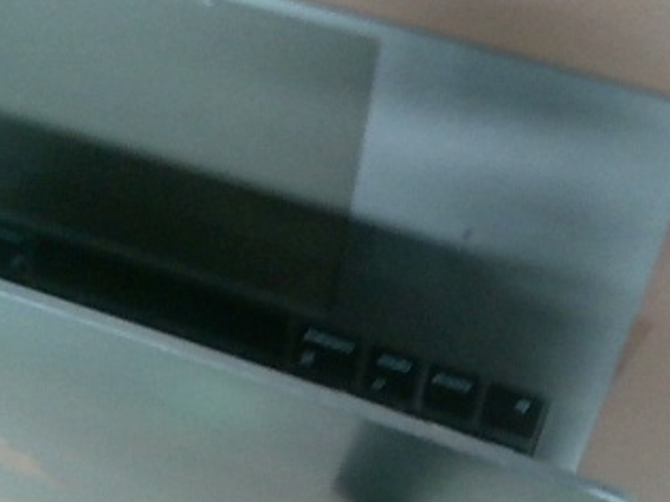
The Euclidean distance from the spot at [434, 498] to the lid at [152, 426] measures 6.3 cm.
Of the lid at [152, 426] and the spot at [434, 471], the camera is farther from the lid at [152, 426].
Between the spot at [286, 398] and the spot at [369, 247], the more distant from the lens is the spot at [369, 247].
With the spot at [434, 498] set to zero depth, the spot at [507, 9] sits at 5.7 cm.
